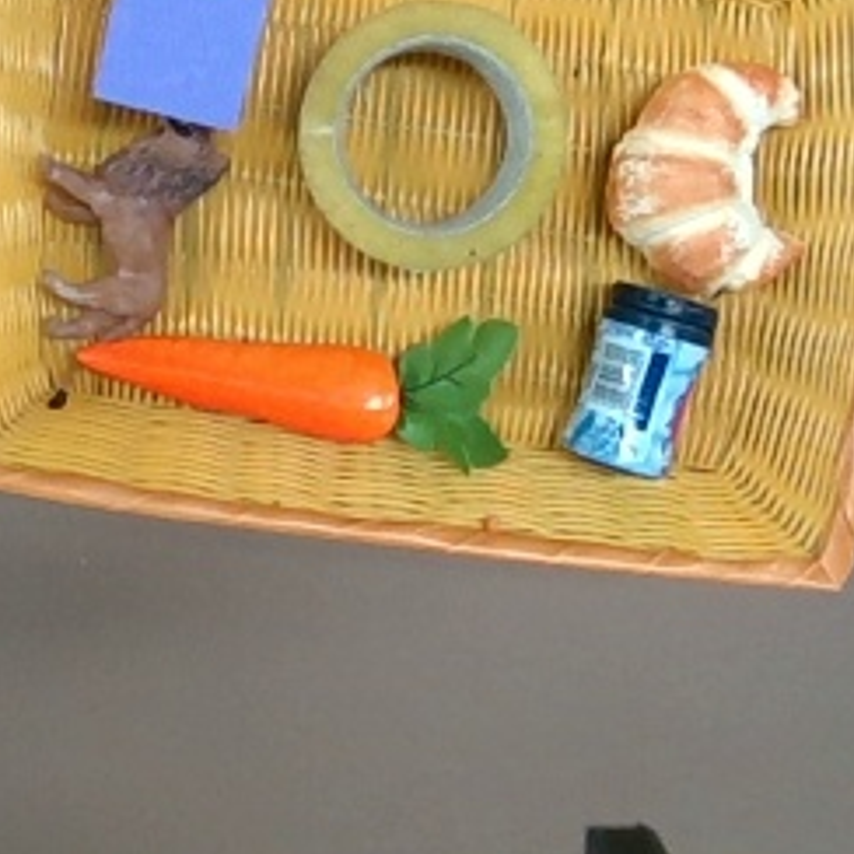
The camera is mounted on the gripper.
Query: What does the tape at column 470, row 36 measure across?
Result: 109mm
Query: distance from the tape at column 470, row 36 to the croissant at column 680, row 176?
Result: 106mm
